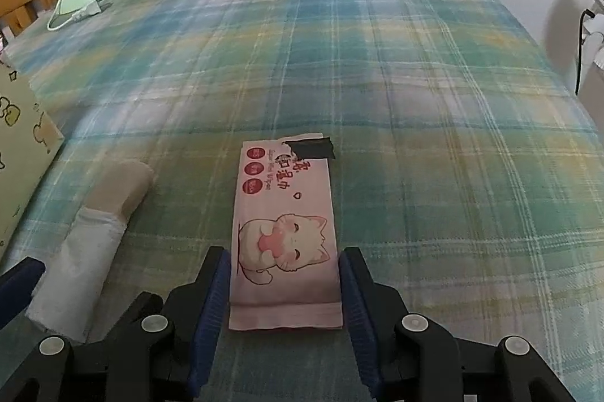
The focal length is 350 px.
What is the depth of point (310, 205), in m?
0.136
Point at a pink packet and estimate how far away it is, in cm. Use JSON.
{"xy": [284, 282], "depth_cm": 11.8}
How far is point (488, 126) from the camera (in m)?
0.162
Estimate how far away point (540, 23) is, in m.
0.511
